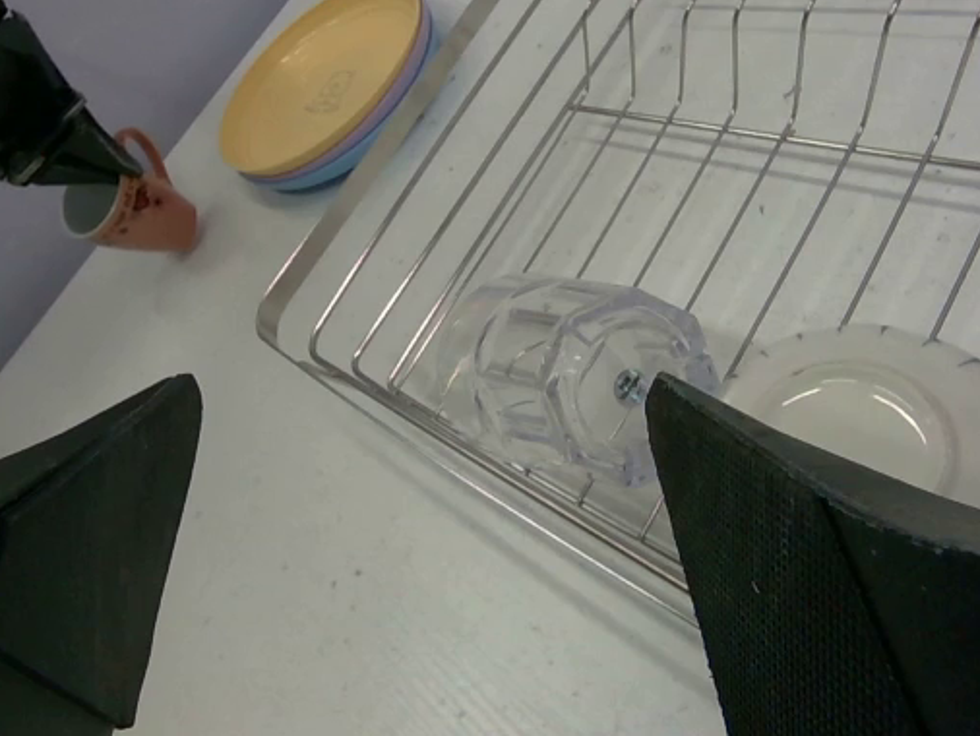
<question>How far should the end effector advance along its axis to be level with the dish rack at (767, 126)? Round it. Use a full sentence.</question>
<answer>The approach depth from the fingertips to the dish rack is about 23cm.</answer>
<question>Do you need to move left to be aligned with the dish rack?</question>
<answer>no</answer>
